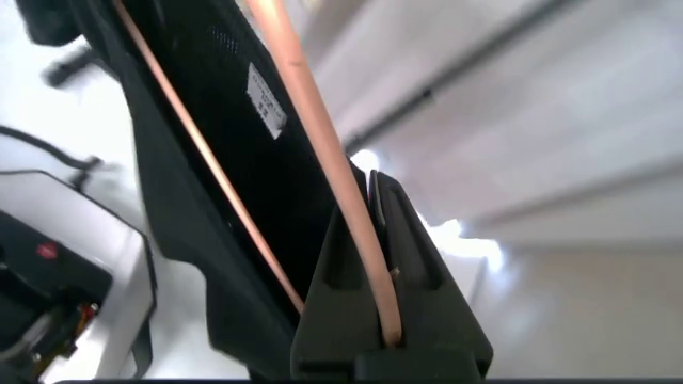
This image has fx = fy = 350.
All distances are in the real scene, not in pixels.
> Next, the distance between the spot at pixel (578, 310) and the spot at pixel (515, 294).
about 0.239 m
> How far is the spot at pixel (64, 329) from where the picture was taken?
about 0.679 m
> what depth is the spot at pixel (33, 95) at
about 0.897 m
> What distance is the spot at pixel (578, 310) from the camera at?
about 1.082 m
> Find the distance between the spot at pixel (515, 294) and the camera.
about 1.303 m
> Tell me the distance from the viewpoint to the spot at pixel (36, 153).
about 0.881 m
> How far is the spot at pixel (64, 329) from the spot at pixel (36, 153)?
about 0.490 m
